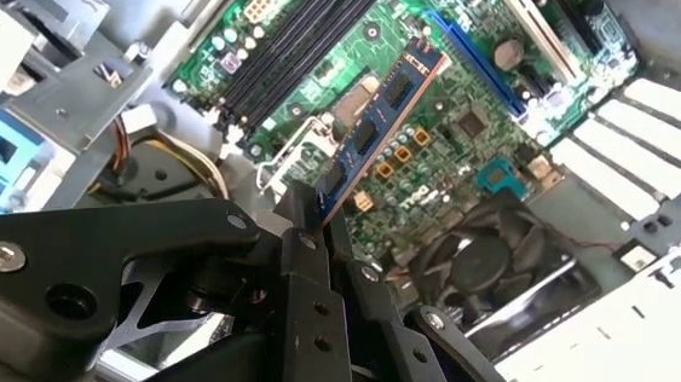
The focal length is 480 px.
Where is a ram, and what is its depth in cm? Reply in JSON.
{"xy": [381, 125], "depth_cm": 13.6}
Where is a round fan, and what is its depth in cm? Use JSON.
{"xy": [477, 262], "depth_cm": 31.2}
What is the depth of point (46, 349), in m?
0.06
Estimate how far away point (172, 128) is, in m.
0.37
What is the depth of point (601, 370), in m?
0.53
